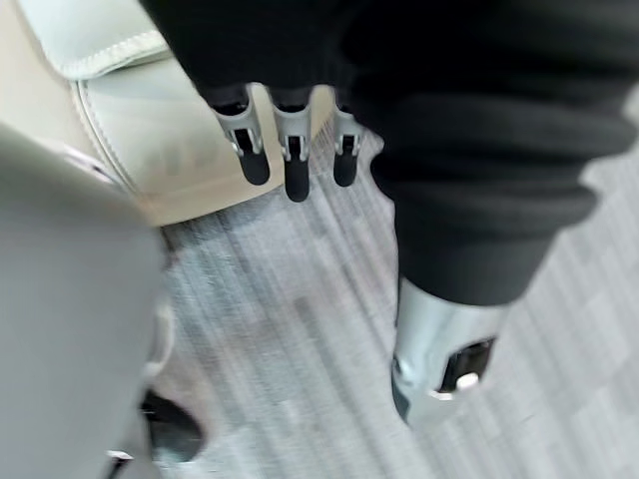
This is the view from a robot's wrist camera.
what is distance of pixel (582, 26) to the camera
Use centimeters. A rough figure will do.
Roughly 8 centimeters.

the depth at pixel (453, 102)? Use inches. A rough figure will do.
The depth is 4 inches.

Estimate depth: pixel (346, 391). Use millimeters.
I'd estimate 589 millimeters.

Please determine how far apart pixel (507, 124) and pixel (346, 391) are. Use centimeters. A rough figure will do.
Just about 59 centimeters.

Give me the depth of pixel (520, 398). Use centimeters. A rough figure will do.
Depth: 74 centimeters.

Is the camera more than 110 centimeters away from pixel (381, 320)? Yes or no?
no

